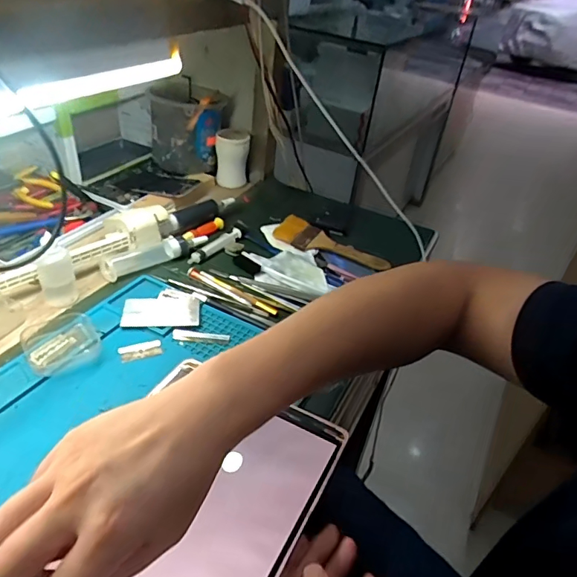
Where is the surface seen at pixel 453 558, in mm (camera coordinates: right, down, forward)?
(395, 643, 1145)

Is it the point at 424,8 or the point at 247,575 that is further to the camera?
the point at 424,8

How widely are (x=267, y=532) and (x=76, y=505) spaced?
0.15m

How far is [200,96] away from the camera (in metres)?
0.79

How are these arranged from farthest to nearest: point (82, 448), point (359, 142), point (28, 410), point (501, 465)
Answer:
point (359, 142) > point (501, 465) > point (28, 410) > point (82, 448)

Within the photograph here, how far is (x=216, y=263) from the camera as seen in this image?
0.61 meters

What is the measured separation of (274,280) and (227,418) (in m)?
0.31

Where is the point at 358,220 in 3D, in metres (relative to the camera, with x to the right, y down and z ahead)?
(0.104, -0.101, 0.709)

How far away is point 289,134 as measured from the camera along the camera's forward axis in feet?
2.40

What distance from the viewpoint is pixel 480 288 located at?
37.3cm

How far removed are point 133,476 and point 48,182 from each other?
21.81 inches

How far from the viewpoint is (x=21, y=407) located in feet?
1.33

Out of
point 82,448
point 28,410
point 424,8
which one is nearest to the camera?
point 82,448

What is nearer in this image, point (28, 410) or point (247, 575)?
point (247, 575)

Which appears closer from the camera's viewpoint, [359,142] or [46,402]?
[46,402]

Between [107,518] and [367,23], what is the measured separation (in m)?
1.90

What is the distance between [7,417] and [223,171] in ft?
1.69

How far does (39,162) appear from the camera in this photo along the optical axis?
69.2 cm

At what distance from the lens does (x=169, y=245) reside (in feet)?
1.99

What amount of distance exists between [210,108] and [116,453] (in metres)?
0.59

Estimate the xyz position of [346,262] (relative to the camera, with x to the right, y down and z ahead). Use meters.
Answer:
(0.078, -0.035, 0.638)

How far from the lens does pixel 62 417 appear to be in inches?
15.91

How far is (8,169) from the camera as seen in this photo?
2.191 feet
